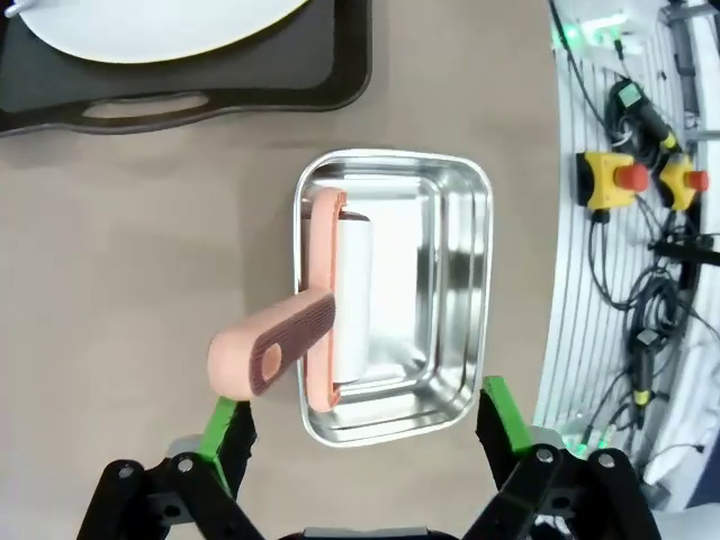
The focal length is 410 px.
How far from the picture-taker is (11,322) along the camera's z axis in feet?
0.713

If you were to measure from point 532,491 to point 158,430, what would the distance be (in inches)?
10.80

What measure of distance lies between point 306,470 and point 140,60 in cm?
32.4

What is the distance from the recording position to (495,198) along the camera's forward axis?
12.43 inches

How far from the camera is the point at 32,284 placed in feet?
0.720

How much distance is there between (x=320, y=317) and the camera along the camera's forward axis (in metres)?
0.197

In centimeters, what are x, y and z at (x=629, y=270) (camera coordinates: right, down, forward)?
(46.3, -1.0, 59.1)

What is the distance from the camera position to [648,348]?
574 millimetres

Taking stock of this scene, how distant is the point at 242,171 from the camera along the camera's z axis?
0.255 m

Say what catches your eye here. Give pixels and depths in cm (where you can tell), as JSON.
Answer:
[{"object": "roller", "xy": [339, 293]}, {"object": "steel pan", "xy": [464, 281], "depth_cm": 28.0}]

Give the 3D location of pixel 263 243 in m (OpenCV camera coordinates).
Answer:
(-0.063, -0.022, 0.267)

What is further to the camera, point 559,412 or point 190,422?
point 559,412

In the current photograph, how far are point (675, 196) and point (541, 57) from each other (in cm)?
46.6

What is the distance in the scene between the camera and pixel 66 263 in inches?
8.93

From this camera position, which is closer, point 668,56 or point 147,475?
point 147,475

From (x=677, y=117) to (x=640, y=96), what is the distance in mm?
251

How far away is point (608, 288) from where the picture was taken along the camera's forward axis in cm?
57.8

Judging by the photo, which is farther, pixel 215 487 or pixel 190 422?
pixel 190 422
